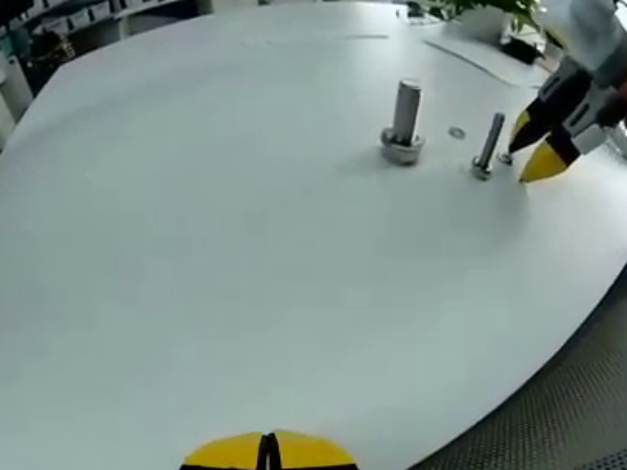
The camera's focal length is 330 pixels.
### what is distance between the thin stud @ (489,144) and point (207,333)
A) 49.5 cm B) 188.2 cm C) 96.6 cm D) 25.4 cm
D) 25.4 cm

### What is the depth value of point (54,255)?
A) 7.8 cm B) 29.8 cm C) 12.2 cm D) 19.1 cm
D) 19.1 cm

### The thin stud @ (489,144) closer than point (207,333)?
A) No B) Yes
A) No

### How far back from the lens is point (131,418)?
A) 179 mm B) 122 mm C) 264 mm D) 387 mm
B) 122 mm

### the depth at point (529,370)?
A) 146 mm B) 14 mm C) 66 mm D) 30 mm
A) 146 mm

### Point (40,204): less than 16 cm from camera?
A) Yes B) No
B) No

